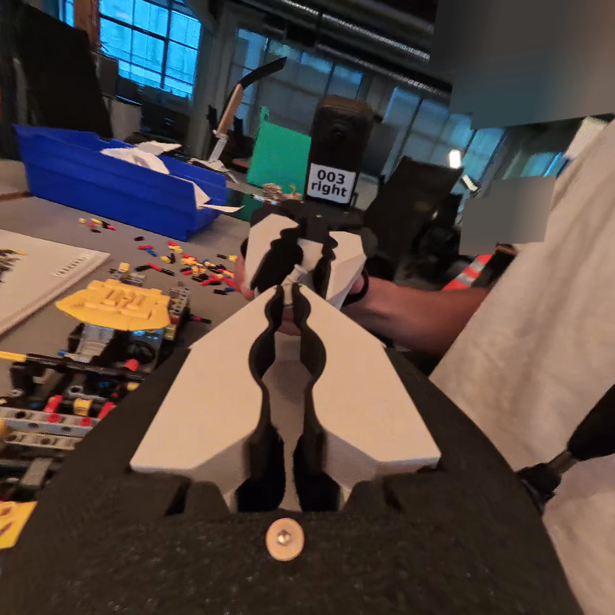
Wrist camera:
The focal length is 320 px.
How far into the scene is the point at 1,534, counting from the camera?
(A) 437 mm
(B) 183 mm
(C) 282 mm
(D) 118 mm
D
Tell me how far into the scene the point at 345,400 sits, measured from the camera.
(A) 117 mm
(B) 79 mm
B
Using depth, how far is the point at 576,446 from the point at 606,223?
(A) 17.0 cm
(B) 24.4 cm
A
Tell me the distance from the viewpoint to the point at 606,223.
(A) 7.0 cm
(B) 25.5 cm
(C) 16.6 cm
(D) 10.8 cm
B
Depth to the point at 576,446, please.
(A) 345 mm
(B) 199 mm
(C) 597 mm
B
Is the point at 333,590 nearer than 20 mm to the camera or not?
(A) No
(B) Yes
A
